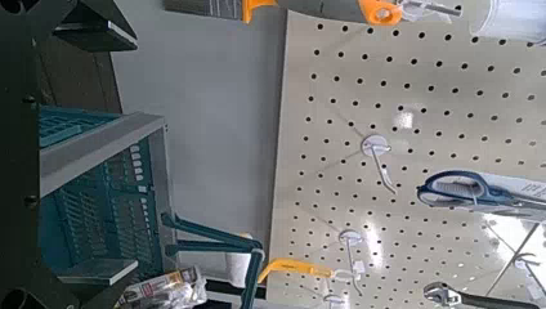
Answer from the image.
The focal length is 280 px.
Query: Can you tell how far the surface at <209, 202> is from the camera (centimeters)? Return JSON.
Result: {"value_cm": 51.7}
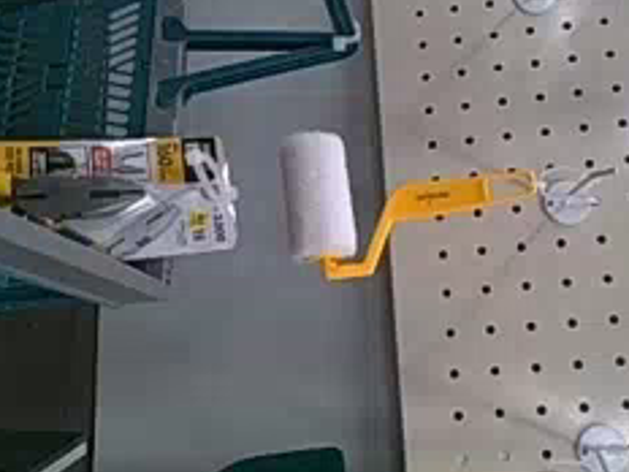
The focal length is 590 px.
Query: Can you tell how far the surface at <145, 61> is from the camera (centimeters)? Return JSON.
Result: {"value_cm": 37.1}
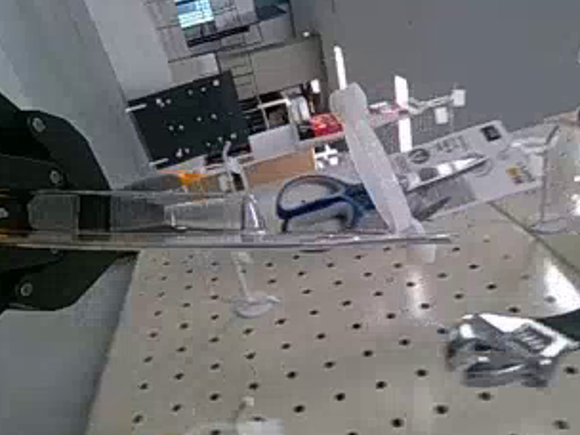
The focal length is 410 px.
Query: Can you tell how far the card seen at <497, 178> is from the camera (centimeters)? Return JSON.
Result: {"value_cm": 32.1}
